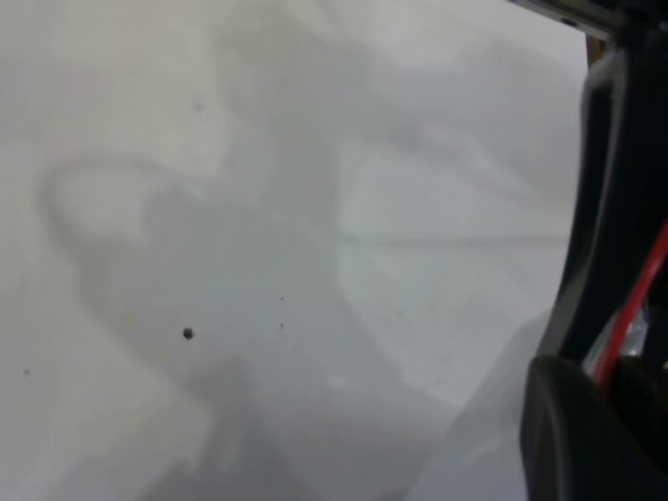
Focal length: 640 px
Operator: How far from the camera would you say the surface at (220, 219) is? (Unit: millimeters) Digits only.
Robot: 295
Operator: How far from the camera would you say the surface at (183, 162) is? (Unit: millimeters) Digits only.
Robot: 295
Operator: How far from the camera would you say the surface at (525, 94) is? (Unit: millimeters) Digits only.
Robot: 477
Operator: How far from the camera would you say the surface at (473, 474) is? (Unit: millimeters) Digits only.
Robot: 325
